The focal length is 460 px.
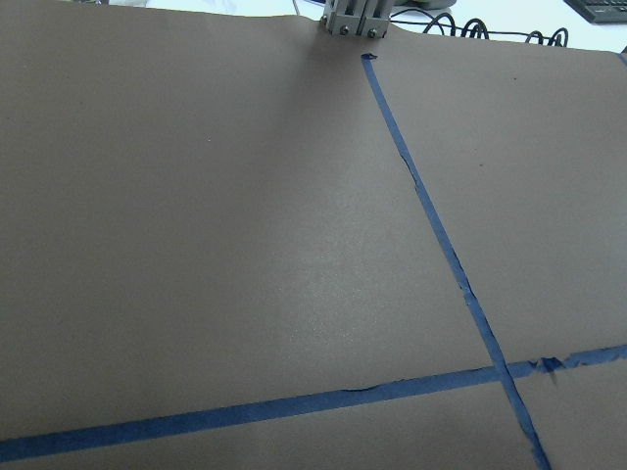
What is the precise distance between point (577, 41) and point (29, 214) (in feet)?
3.15

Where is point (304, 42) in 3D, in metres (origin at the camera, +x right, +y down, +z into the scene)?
(-0.010, -0.204, 0.475)

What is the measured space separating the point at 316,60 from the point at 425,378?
0.33 meters

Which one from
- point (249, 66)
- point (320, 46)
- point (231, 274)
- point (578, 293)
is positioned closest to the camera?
point (231, 274)

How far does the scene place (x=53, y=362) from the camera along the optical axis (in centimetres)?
24.5

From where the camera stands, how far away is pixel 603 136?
1.627ft

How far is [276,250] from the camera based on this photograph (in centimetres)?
31.8

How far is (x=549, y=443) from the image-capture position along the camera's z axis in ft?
0.91

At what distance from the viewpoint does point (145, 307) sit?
0.27 metres

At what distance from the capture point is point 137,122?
361 mm

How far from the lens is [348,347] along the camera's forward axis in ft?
0.94

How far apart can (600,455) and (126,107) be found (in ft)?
1.37

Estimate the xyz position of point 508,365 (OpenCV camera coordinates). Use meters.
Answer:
(0.130, 0.085, 0.303)

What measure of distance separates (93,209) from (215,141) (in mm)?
108

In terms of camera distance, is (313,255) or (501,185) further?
(501,185)

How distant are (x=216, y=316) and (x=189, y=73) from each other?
0.786 feet

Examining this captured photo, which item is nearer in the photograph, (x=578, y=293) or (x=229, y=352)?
(x=229, y=352)

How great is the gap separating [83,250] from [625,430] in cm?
36.6

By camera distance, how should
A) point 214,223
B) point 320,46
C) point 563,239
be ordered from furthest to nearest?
point 320,46 > point 563,239 > point 214,223

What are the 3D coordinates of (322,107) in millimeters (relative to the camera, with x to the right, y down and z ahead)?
(8, -121, 421)

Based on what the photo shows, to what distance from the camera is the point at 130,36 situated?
42.2 centimetres

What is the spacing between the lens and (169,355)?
260mm

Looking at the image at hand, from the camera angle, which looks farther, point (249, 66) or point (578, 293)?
point (249, 66)
